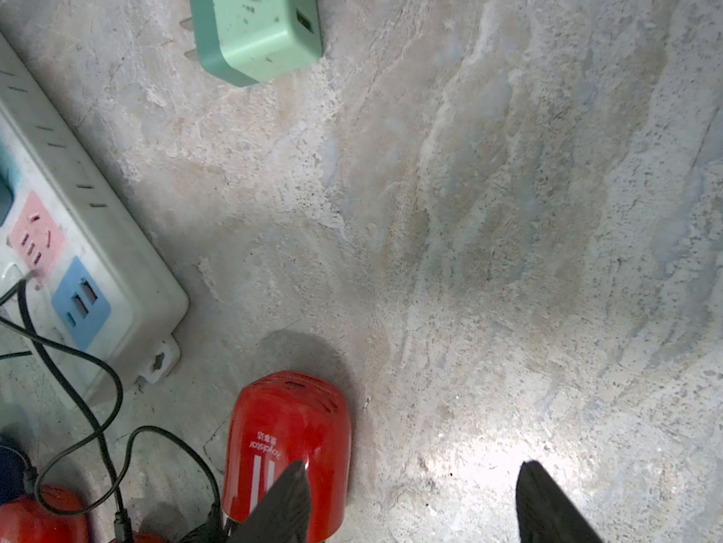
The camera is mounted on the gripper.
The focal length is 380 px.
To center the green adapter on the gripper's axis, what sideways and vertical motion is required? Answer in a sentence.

Adjust 62 millimeters left and 107 millimeters up.

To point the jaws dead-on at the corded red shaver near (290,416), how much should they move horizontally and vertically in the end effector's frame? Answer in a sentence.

It's 48 millimeters left and 32 millimeters down.

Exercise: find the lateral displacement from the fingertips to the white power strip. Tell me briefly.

From here, 145 millimeters left.

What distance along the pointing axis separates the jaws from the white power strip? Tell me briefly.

93 millimeters along the approach axis.

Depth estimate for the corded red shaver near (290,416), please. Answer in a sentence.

It's 155 millimeters away.

